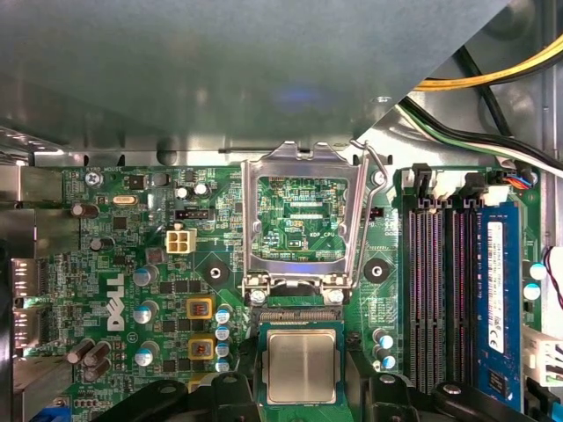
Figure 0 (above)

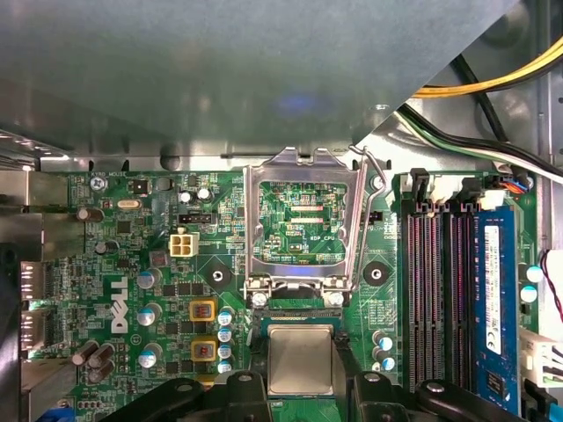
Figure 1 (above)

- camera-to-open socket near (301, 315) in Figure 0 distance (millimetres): 156
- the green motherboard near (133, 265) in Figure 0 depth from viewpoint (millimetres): 161
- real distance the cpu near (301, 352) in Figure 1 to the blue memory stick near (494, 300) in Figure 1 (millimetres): 86
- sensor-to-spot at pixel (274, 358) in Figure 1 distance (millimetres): 156
